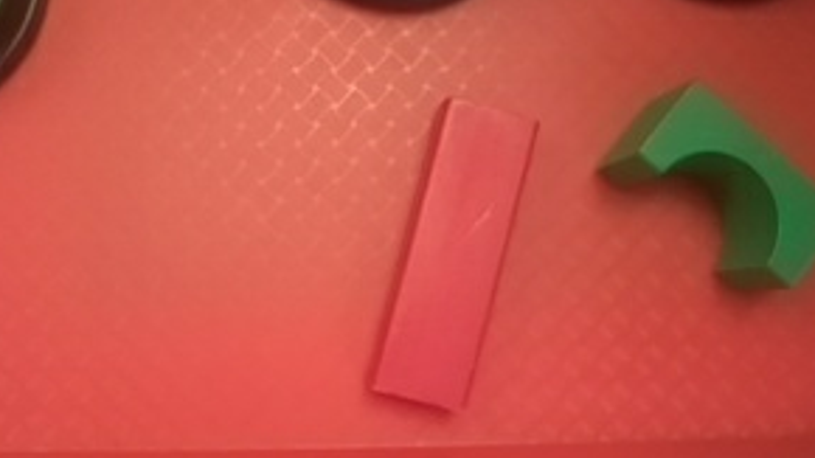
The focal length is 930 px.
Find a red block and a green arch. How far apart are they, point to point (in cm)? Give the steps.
Red block: at (456, 254), depth ≈ 27.3 cm
Green arch: at (726, 181), depth ≈ 28.0 cm
Gap in the image plane ≈ 8.8 cm
Depth gap = 28.0 − 27.3 = 0.7 cm
Total distance = √(gap in the image plane² + depth gap²) = √(8.8² + 0.7²) = 8.8 cm
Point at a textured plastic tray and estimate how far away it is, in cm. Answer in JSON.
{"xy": [119, 372], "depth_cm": 28.4}
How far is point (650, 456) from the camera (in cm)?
28.2
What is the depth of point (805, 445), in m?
0.285
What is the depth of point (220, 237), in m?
0.287
